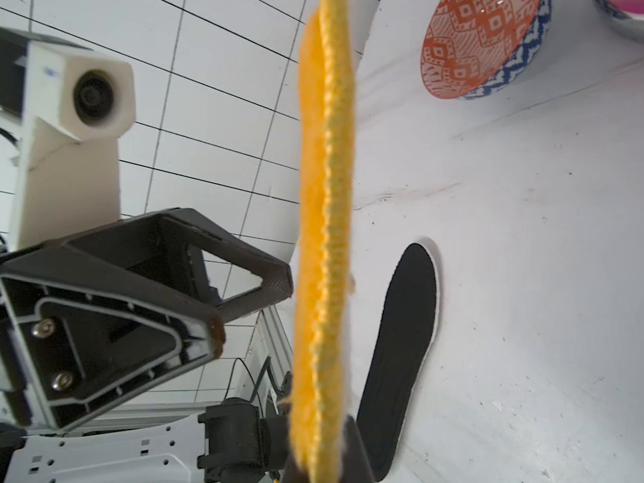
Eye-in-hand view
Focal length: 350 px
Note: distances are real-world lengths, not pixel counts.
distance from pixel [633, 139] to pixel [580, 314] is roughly 11.2 cm
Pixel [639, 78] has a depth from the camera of 22.7 cm.
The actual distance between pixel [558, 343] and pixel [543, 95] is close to 18.4 cm.
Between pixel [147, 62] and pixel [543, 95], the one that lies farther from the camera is pixel [147, 62].
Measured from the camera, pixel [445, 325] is 33.5 cm away.
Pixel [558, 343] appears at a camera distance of 24.6 cm.
